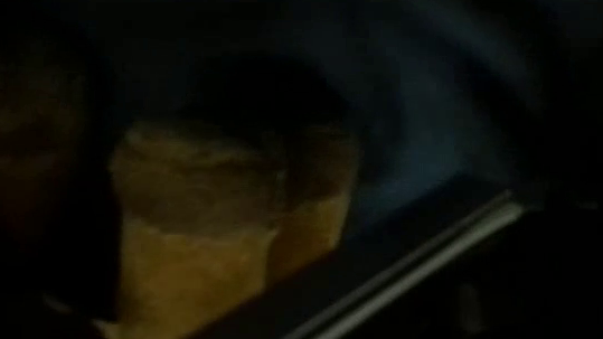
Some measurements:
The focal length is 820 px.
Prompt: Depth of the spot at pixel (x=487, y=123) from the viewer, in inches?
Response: 6.6 in

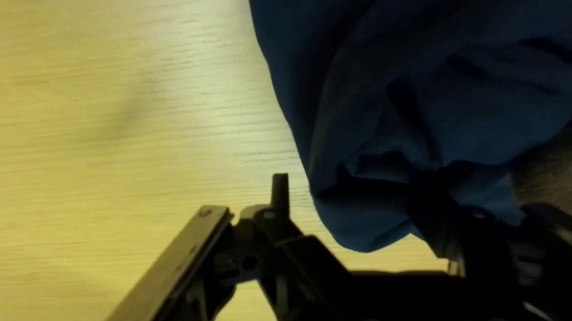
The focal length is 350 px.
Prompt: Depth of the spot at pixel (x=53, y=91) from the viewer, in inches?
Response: 8.7 in

